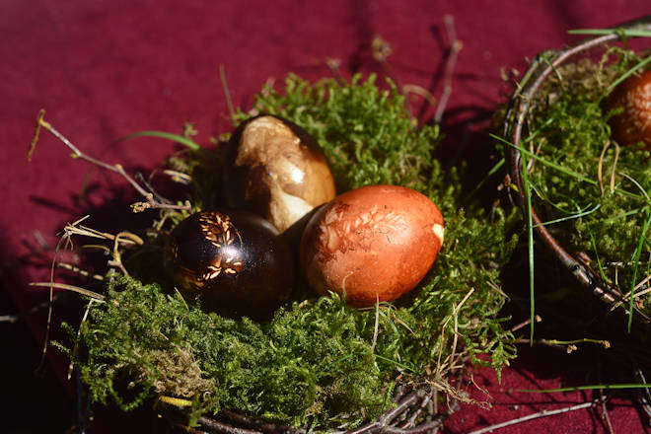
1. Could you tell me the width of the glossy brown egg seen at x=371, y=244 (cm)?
roughly 4.3 cm
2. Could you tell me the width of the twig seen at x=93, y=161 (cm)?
roughly 0.2 cm
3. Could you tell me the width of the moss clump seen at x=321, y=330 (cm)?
roughly 16.7 cm
